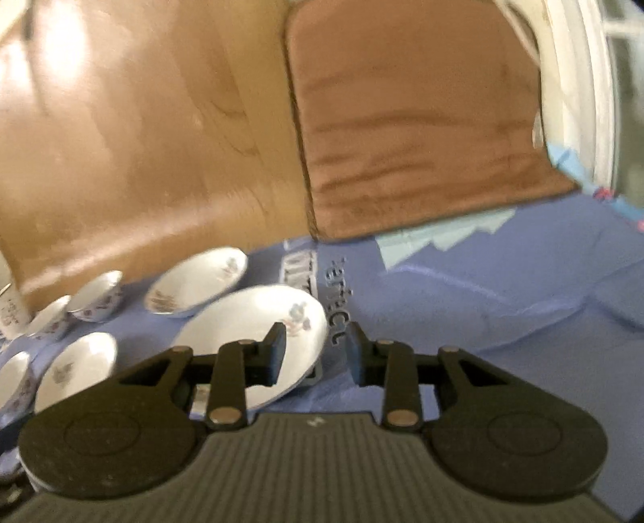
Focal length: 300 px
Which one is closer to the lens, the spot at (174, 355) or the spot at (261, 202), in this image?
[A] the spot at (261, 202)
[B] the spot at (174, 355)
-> B
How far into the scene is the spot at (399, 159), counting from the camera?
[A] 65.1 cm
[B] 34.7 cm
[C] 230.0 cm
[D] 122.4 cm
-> B
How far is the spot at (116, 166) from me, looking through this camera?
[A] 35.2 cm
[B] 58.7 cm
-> A
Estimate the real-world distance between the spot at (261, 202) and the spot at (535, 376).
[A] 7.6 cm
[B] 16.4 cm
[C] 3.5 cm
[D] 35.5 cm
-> D
